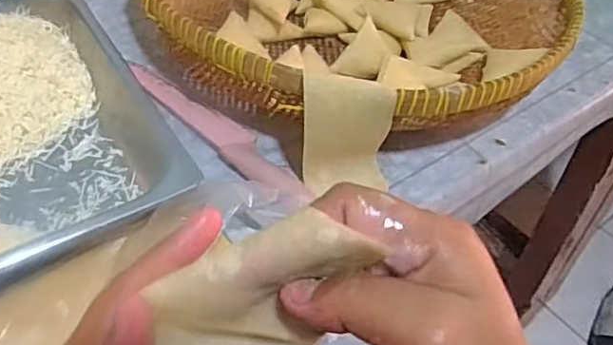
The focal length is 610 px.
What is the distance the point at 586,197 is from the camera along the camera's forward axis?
3.208ft

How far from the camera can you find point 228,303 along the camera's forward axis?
227 millimetres

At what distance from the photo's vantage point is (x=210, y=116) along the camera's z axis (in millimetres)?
554

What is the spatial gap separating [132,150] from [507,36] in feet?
1.35

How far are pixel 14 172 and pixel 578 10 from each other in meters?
0.52

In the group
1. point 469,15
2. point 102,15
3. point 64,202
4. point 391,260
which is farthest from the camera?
point 469,15

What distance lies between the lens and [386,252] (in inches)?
8.22

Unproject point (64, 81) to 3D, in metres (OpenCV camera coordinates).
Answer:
(-0.221, -0.084, 0.543)

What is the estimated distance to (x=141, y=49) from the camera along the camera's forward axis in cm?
62.2

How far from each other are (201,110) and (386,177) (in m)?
0.18

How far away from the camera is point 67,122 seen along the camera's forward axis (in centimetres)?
53.6

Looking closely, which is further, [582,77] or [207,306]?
[582,77]

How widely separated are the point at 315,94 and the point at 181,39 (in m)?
0.14

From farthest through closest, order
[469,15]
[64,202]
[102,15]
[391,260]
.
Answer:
[469,15] > [102,15] > [64,202] > [391,260]

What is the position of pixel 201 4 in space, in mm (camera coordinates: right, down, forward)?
(-116, -184, 647)

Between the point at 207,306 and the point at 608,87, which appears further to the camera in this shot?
the point at 608,87

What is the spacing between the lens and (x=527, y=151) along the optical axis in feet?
1.90

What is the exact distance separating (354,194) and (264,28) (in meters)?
0.47

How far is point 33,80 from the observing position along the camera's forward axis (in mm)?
538

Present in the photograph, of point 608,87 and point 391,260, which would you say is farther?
point 608,87

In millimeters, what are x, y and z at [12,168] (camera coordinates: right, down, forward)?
(-243, -4, 498)

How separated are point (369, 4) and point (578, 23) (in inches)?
8.34

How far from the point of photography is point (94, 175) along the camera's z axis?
0.50 m
